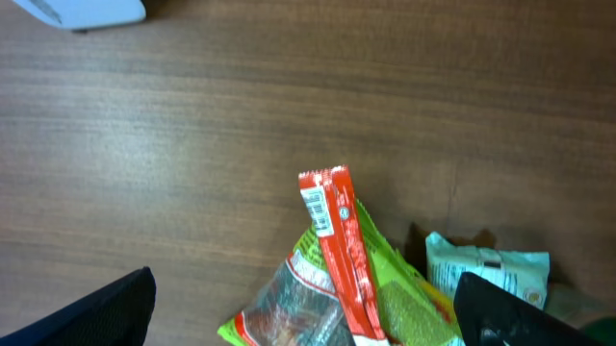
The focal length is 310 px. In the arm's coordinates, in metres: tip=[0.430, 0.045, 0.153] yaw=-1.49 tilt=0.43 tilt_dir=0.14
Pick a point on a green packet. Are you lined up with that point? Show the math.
Green packet: pixel (416, 308)
Going straight down, the gripper lands at: (310, 225)
Error right in the picture ≈ 0.073 m
Error up in the picture ≈ -0.057 m
Picture right, in the arm's axes = (cos(yaw), sin(yaw)) = (cos(-1.49), sin(-1.49)) = (0.081, -0.997)
Picture up, in the arm's axes = (-sin(yaw), cos(yaw)) = (0.997, 0.081)
Move = error right × picture right + error up × picture up = 0.073 × (0.081, -0.997) + (-0.057) × (0.997, 0.081) = (-0.051, -0.077) m
Target = tip + move = (0.430, 0.045) + (-0.051, -0.077) = (0.379, -0.032) m
Length of the move = √((-0.051)² + (-0.077)²) = 0.092 m
Lined up (within 0.02 m)? 0.092 ≥ 0.02, so no
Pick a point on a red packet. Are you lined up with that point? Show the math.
Red packet: pixel (325, 185)
Going straight down, the gripper lands at: (310, 225)
Error right in the picture ≈ 0.009 m
Error up in the picture ≈ 0.026 m
Picture right, in the arm's axes = (cos(yaw), sin(yaw)) = (cos(-1.49), sin(-1.49)) = (0.081, -0.997)
Picture up, in the arm's axes = (-sin(yaw), cos(yaw)) = (0.997, 0.081)
Move = error right × picture right + error up × picture up = 0.009 × (0.081, -0.997) + 0.026 × (0.997, 0.081) = (0.027, -0.007) m
Target = tip + move = (0.430, 0.045) + (0.027, -0.007) = (0.457, 0.038) m
Length of the move = √(0.027² + (-0.007)²) = 0.028 m
Lined up (within 0.02 m)? 0.028 ≥ 0.02, so no
